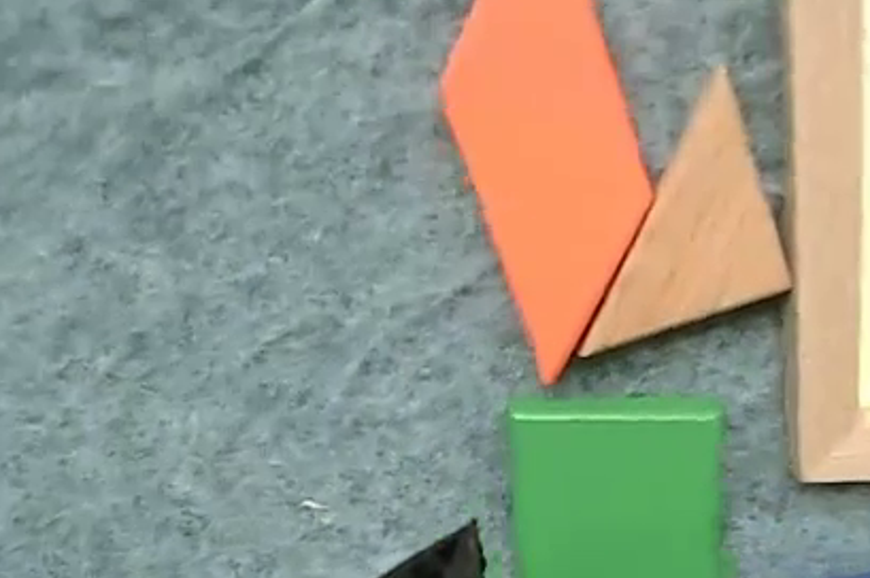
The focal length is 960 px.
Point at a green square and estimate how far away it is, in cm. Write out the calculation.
Position in the image: (613, 496)
Opposite edges: (511, 498), (722, 498)
Size in the image = 722 - 511 = 211 px
Actual size ≈ 3.5 cm
Depth = focal length * actual size / size in the image = 960 * 3.5 / 211 = 15.9 cm
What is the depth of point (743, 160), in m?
0.14
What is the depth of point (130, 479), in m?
0.17
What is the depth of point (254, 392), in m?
0.17
